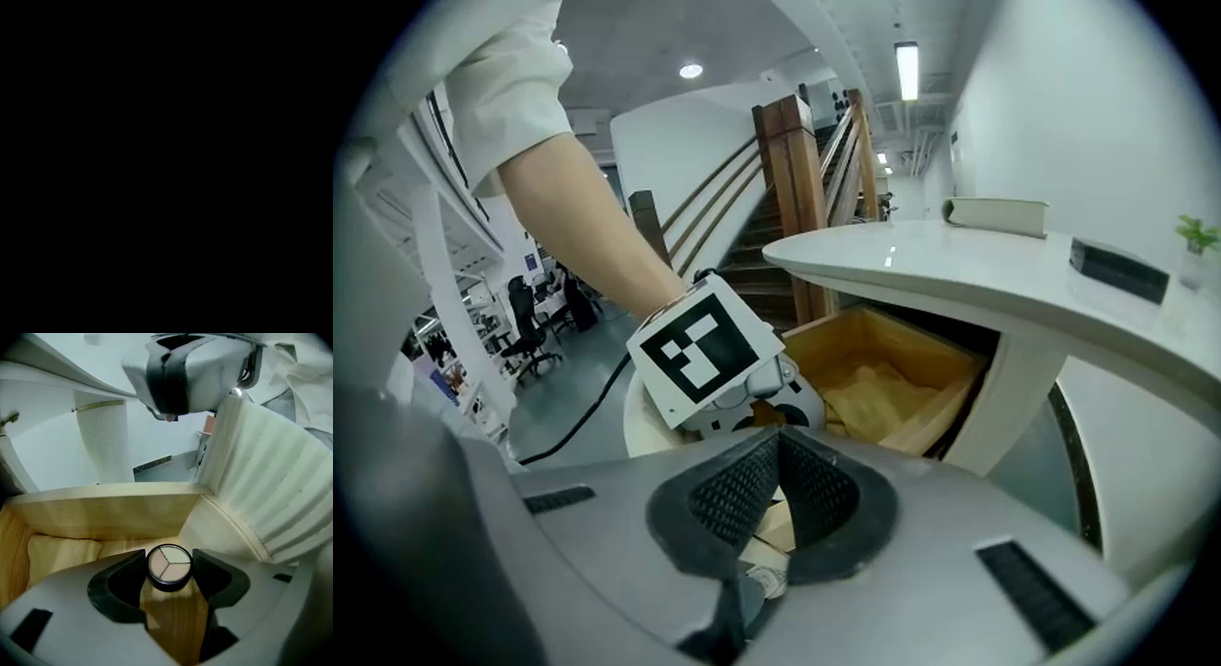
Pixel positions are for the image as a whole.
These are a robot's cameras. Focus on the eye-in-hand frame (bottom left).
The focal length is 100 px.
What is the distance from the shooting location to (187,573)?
2.99 inches

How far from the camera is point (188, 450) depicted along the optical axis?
1397 mm

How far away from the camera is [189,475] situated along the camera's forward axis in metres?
1.295

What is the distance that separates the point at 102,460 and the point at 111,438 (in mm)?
134

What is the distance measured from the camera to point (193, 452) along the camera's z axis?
1.489m

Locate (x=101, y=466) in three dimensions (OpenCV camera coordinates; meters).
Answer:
(-0.381, -0.194, 0.503)

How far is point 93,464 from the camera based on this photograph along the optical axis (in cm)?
49.3

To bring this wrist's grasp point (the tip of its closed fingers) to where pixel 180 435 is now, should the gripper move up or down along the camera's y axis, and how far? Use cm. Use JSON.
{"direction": "up", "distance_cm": 89.7}

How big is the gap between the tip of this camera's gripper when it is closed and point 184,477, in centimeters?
119.8

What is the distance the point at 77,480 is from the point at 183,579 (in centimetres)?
107.9

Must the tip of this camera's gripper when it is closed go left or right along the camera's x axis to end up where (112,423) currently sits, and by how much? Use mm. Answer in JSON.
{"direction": "left", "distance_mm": 271}

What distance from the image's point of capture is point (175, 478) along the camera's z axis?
1.170 meters

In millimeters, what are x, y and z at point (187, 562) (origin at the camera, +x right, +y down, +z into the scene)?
(19, 60, 82)

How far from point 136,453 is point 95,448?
634 millimetres

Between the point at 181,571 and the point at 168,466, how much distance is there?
4.606 feet

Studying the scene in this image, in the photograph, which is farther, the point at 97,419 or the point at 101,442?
the point at 101,442

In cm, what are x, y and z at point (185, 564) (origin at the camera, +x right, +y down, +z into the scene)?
(1.8, 6.2, 8.1)

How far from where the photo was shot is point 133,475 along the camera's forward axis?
70.0 centimetres

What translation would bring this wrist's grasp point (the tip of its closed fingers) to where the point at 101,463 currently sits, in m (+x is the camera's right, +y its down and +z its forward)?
(-0.381, -0.262, 0.377)

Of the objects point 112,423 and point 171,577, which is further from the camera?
point 112,423

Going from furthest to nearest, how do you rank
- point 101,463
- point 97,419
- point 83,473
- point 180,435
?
point 180,435 → point 83,473 → point 101,463 → point 97,419

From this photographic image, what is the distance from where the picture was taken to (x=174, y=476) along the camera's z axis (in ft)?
3.941

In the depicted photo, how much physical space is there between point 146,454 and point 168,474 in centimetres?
36.1

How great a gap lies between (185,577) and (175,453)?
1.428 m

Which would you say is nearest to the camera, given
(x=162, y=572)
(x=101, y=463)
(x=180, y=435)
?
(x=162, y=572)

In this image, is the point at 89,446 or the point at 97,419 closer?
the point at 97,419

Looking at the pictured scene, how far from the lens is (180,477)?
3.977 ft
